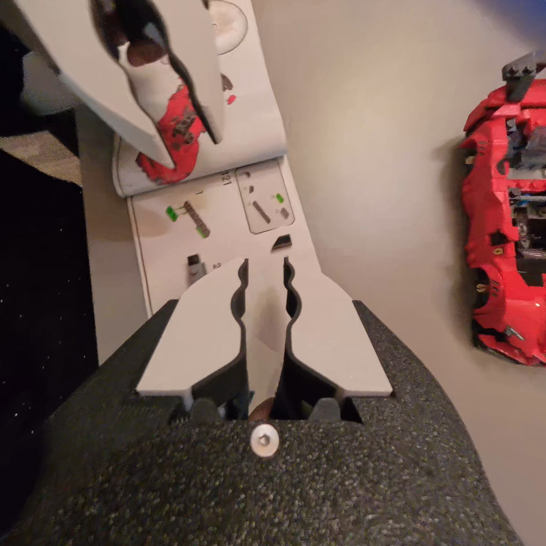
Say whether the spot at <84, 390> sits closer to the lens than the spot at <524, 524> does. Answer: yes
Between the spot at <463, 218> and the spot at <366, 386>, which is nearer the lens? Answer: The spot at <366, 386> is nearer the lens.
Please tell me the depth of the spot at <36, 322> as seen from the camera. [inches] Answer: Maybe 7.1 inches.
